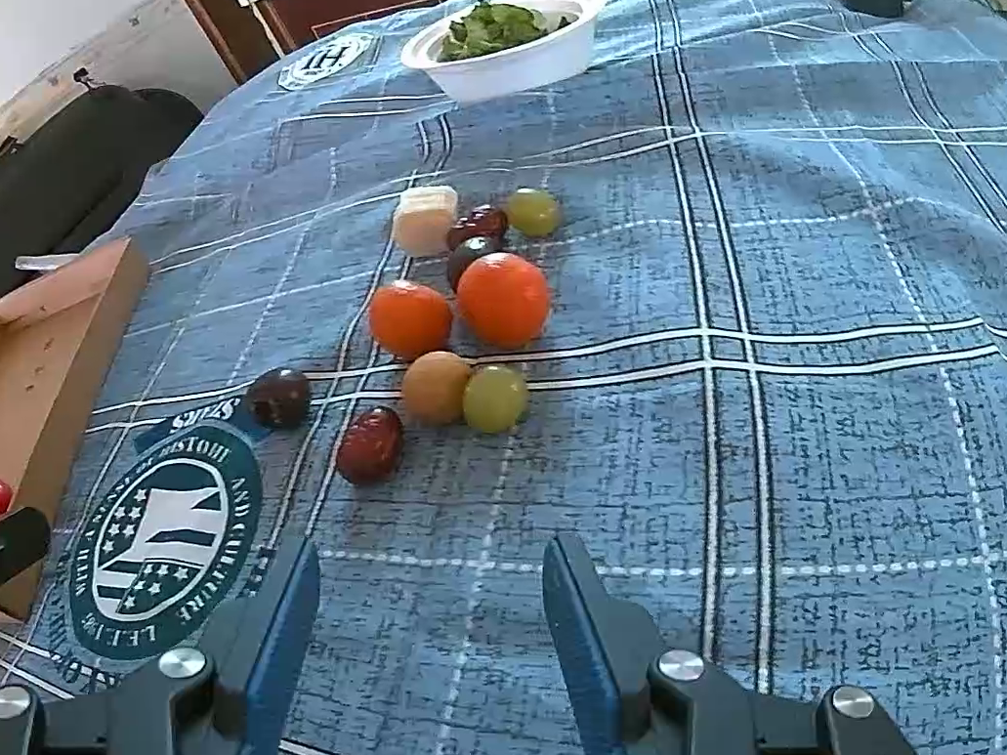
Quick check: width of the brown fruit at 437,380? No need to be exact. Close to 1 inch.
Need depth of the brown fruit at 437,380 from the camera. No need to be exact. I'd estimate 8 inches.
